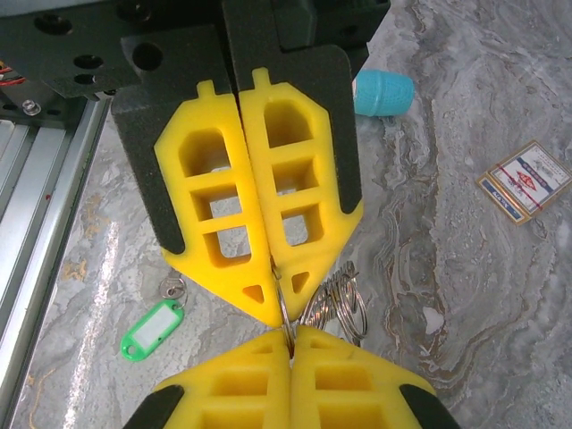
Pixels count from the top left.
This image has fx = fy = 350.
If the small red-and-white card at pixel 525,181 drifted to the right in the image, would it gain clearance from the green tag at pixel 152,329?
yes
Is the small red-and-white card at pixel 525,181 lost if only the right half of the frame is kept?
no
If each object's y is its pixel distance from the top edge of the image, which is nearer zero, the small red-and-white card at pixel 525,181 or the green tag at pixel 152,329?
the small red-and-white card
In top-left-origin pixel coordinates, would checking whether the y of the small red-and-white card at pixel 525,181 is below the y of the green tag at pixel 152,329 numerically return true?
yes
